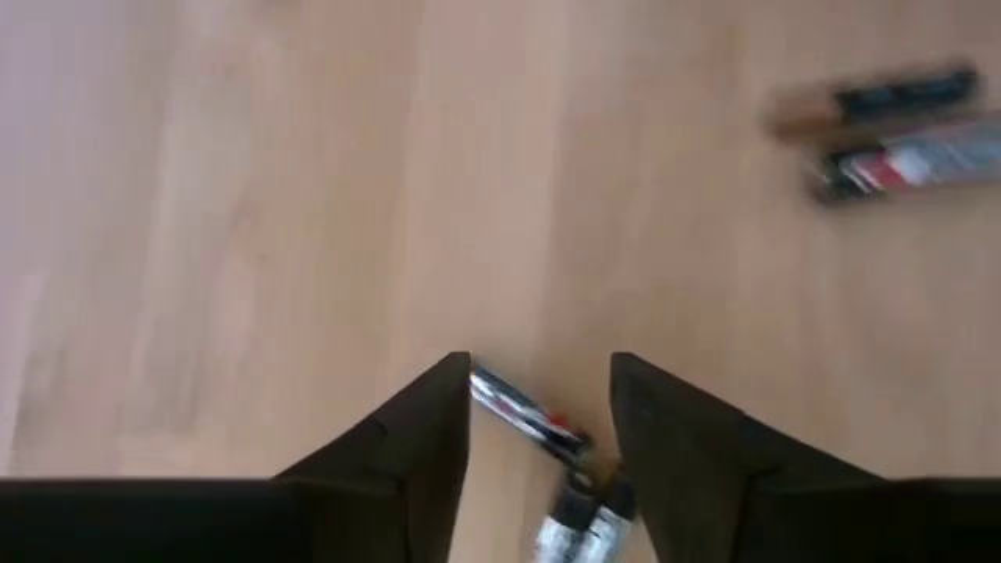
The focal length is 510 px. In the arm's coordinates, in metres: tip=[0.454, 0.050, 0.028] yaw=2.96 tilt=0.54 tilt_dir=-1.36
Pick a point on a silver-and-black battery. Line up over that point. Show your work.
Silver-and-black battery: pixel (568, 521)
Spot straight below the gripper: (566, 372)
Error right in the image ≈ 0.001 m
Error up in the image ≈ -0.036 m
Image right, in the arm's axes = (cos(yaw), sin(yaw)) = (cos(2.96), sin(2.96)) = (-0.984, 0.181)
Image up, in the arm's axes = (-sin(yaw), cos(yaw)) = (-0.181, -0.984)
Move = error right * image right + error up * image up = 0.001 * (-0.984, 0.181) + (-0.036) * (-0.181, -0.984) = (0.006, 0.036) m
Target = tip + move = (0.454, 0.050) + (0.006, 0.036) = (0.460, 0.086) m
Length of the move = sqrt(0.006^2 + 0.036^2) = 0.036 m
Lined up before the move (within 0.02 m)? 0.036 >= 0.02, so no
